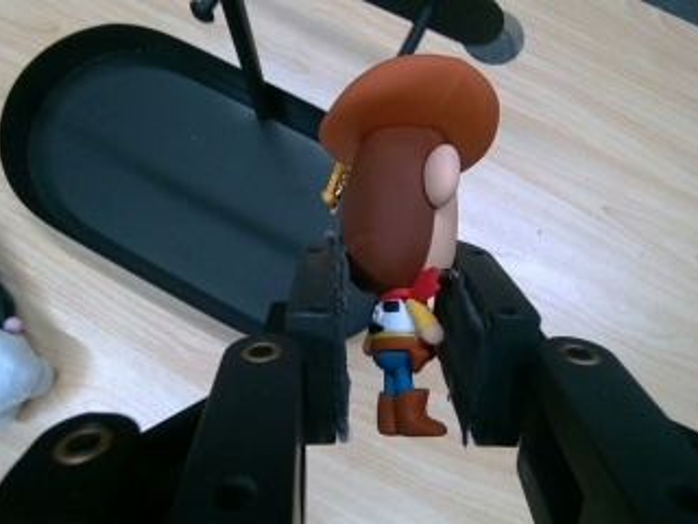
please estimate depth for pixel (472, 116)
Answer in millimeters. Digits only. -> 97
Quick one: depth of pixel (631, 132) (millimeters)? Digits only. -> 353
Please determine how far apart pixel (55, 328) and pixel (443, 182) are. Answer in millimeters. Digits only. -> 320
